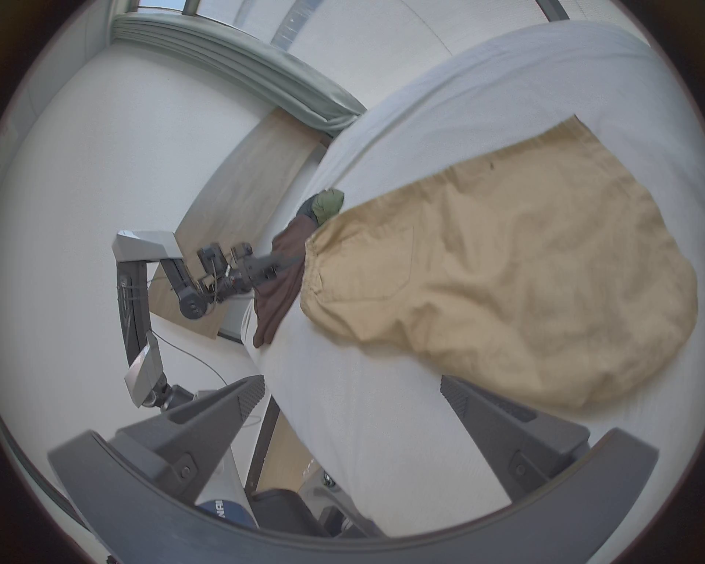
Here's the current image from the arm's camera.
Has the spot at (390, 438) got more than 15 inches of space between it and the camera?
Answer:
No
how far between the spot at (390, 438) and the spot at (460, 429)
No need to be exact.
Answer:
Around 3 inches
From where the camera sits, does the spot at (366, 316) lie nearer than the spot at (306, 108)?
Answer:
Yes
